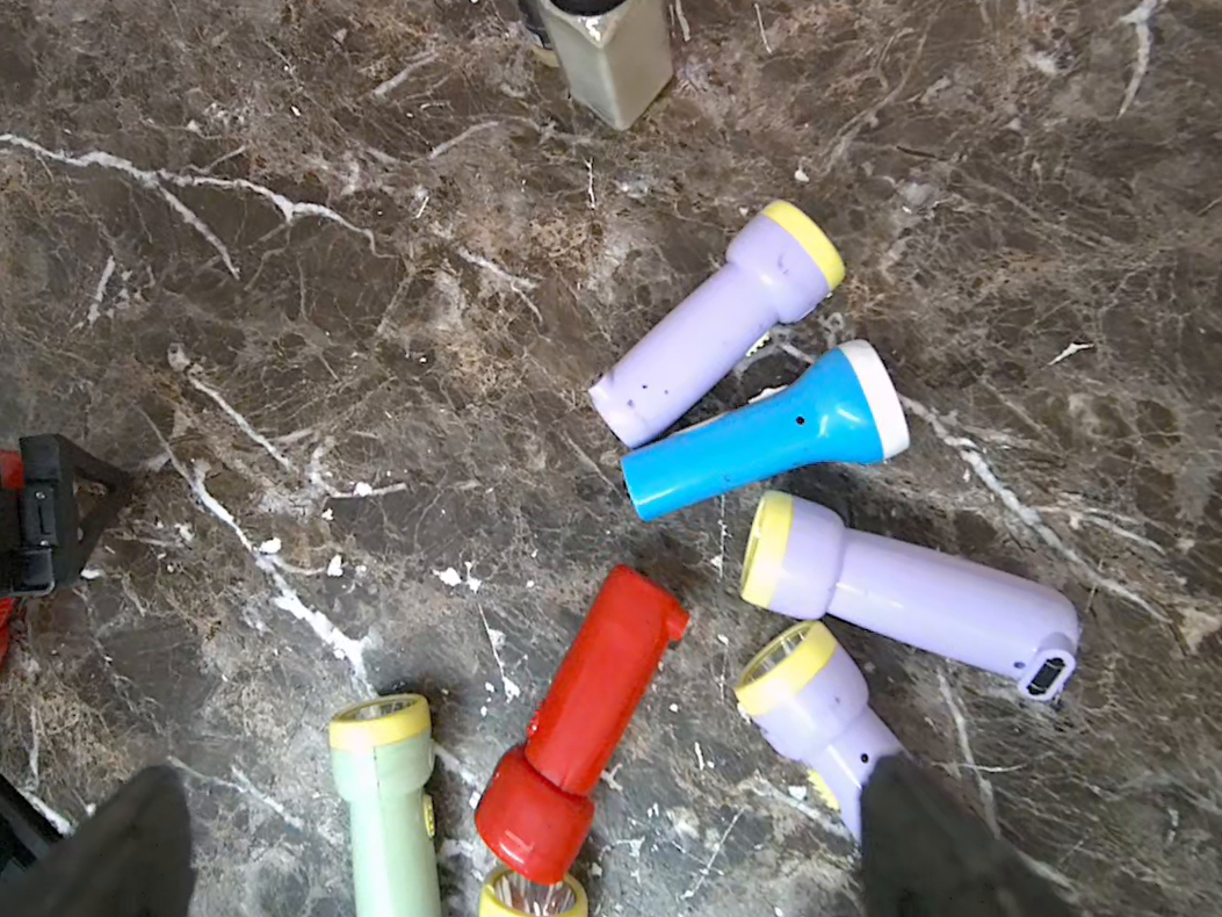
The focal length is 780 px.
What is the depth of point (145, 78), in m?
0.49
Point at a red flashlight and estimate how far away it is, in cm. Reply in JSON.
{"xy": [539, 813], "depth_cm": 31.8}
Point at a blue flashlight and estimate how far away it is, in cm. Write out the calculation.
Location: (840, 416)
Edges: (639, 515), (894, 387)
Size in pixels = sqrt((894 - 639)**2 + (515 - 387)**2) = 285 px
Actual size ~ 11.4 cm
Depth = focal length * actual size / size in pixels = 780 * 11.4 / 285 = 31.2 cm
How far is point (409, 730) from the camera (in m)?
0.34
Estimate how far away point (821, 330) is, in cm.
36.5
